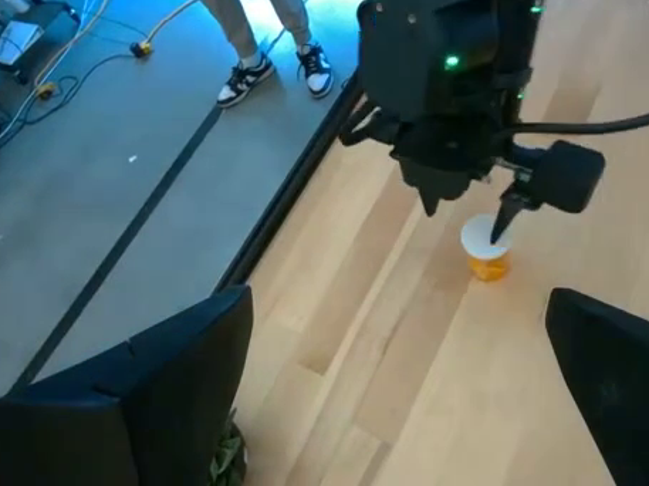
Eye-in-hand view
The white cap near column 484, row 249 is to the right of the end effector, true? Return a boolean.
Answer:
true
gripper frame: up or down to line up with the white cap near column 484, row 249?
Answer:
You'd move down.
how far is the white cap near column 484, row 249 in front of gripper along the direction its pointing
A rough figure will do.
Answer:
Roughly 29 centimetres ahead of the tips.
